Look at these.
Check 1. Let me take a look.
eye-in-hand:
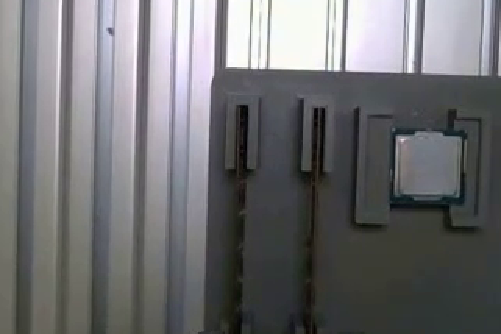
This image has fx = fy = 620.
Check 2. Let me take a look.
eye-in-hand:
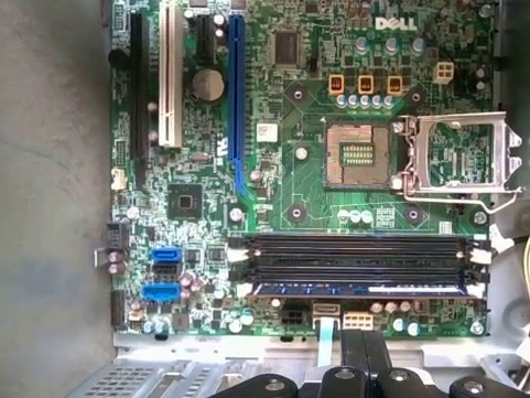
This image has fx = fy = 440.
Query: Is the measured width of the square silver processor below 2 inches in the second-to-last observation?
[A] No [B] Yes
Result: [B]
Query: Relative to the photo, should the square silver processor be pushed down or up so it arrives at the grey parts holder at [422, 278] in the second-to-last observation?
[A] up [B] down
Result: [B]
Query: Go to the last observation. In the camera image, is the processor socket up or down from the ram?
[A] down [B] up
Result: [B]
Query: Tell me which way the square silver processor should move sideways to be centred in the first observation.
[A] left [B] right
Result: [A]
